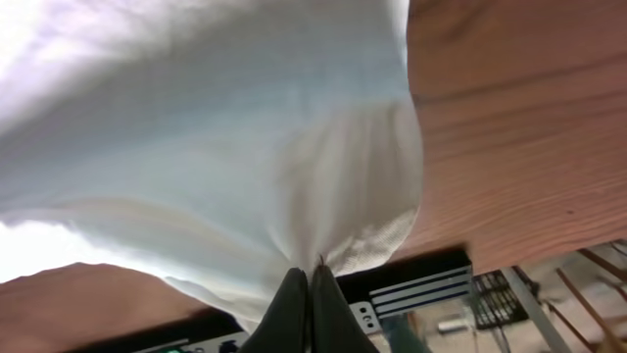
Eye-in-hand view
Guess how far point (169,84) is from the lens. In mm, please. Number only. 188
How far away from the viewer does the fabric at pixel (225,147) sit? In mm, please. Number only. 216
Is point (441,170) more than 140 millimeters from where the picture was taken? Yes
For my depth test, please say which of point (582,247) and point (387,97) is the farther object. point (582,247)
